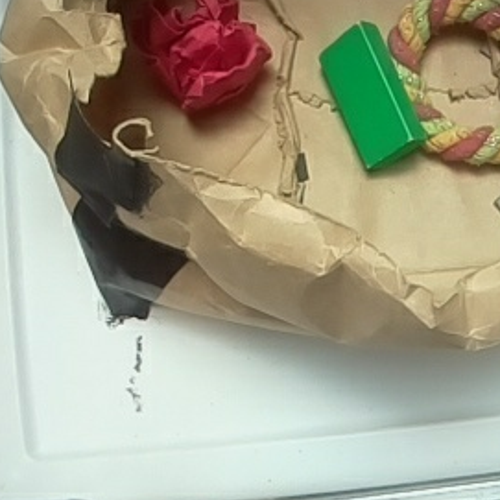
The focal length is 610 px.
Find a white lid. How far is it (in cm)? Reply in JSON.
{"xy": [392, 410], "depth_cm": 27.5}
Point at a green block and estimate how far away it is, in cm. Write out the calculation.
Pixel: (368, 95)
Edge pixels: (342, 33), (397, 160)
Span in the image = √((397 − 342)² + (160 − 33)²) = 138 px
True span ≈ 6.3 cm
Distance from the camera = focal length × true span ÷ span in the image = 610 × 6.3 ÷ 138 = 27.8 cm
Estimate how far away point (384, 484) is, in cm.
27.4
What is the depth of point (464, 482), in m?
0.27
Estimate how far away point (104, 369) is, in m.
0.28
